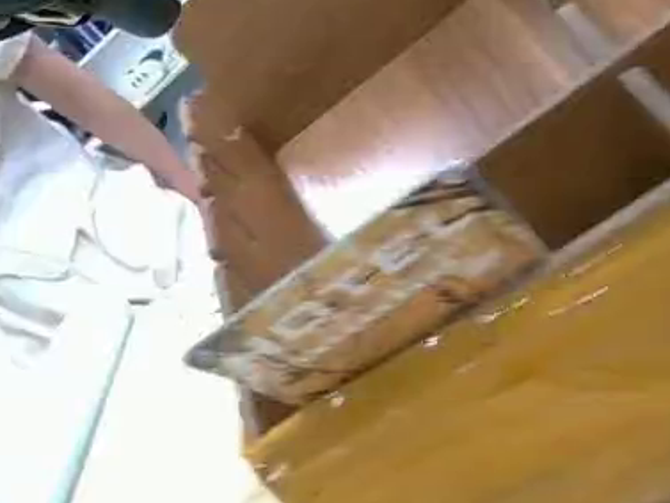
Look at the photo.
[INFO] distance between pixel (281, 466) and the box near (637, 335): 6.7 centimetres
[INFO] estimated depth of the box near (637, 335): 13.6 centimetres
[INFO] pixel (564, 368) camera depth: 13.9 centimetres
